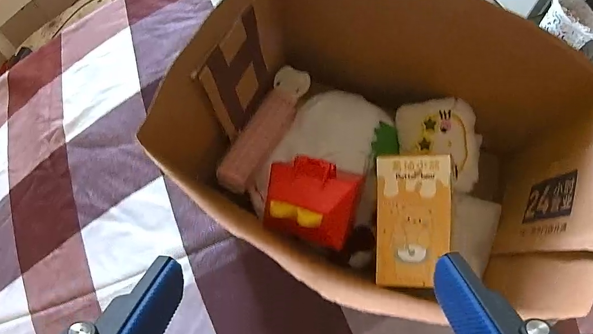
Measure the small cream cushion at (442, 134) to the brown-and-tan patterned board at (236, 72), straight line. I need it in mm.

145 mm.

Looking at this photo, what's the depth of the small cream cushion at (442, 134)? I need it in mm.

231 mm.

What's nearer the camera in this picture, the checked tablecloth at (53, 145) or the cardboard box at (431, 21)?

The cardboard box.

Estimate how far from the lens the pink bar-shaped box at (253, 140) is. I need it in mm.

234 mm.

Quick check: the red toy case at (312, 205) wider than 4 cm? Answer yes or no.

Yes.

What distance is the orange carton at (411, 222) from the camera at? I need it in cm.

19.5 cm.

